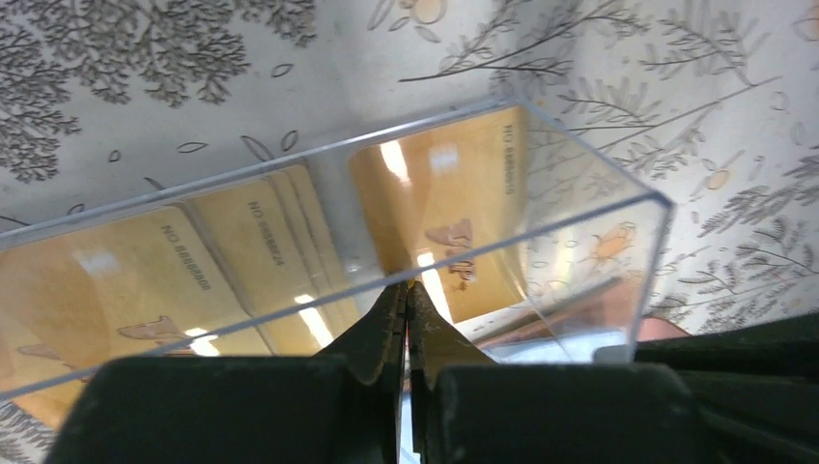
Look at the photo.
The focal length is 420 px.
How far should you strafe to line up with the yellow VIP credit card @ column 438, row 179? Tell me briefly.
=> Roughly 1.1 centimeters to the right.
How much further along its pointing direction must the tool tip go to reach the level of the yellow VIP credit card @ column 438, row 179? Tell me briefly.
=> 2.0 centimeters.
